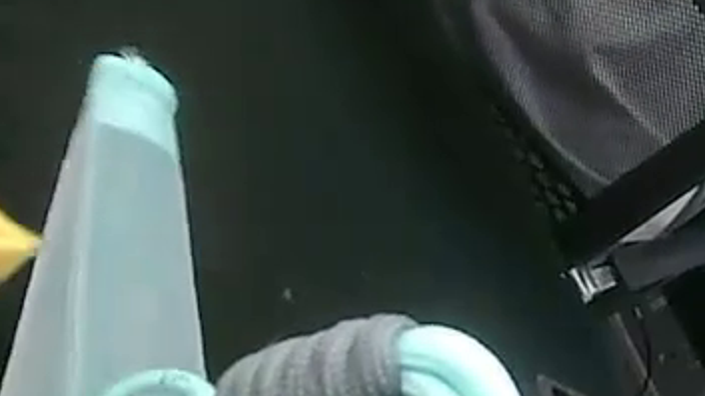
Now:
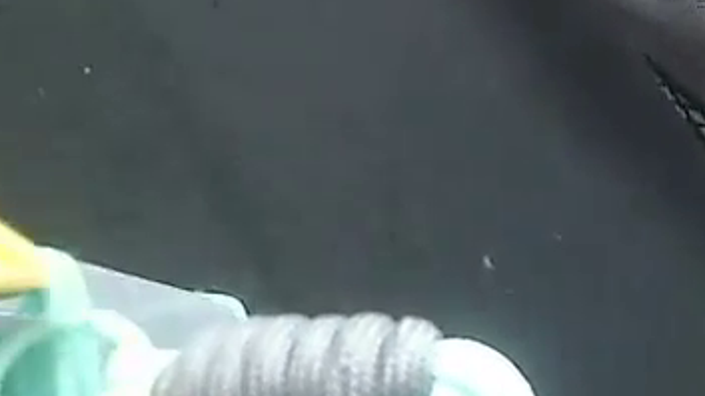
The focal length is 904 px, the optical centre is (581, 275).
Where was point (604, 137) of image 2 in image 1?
[438, 171]
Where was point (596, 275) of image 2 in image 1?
hidden
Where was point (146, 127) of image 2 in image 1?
out of view
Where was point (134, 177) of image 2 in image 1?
out of view
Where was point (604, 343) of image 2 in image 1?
hidden
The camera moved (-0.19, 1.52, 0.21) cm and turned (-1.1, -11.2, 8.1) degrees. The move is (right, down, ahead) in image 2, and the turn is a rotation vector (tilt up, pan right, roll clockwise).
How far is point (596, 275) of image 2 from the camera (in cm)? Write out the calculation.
In image 1: hidden, so can't triangulate
Depth by eye: about 46.9 cm
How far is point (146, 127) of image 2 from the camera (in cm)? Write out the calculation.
In image 1: out of view, so can't triangulate
Depth by eye: about 38.7 cm
